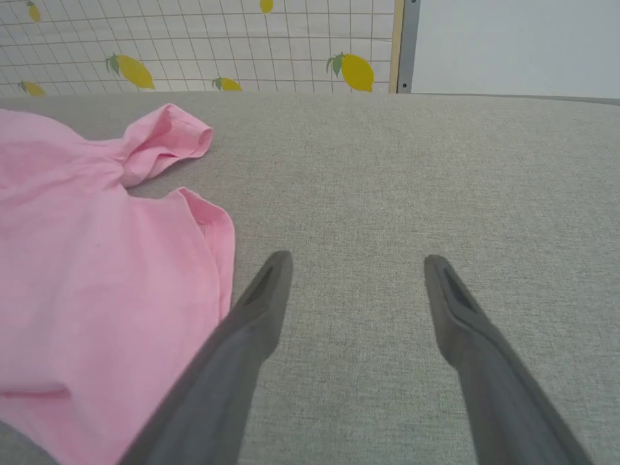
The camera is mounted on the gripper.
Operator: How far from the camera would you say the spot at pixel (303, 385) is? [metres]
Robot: 0.155 metres.
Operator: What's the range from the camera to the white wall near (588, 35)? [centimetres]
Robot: 82.5 centimetres.
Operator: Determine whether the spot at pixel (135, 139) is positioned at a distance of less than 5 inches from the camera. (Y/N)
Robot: N.
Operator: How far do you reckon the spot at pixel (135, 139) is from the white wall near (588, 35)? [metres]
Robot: 1.168 metres.
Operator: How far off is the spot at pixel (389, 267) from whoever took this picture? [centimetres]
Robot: 19.1 centimetres.
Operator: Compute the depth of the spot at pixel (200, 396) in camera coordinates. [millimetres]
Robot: 64 millimetres.
